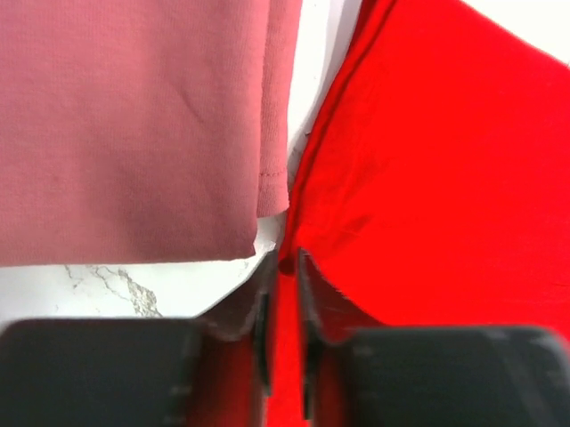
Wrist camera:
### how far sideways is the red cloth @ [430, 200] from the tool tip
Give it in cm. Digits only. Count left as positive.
-8.3

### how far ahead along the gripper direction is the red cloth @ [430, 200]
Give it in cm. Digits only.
5.4

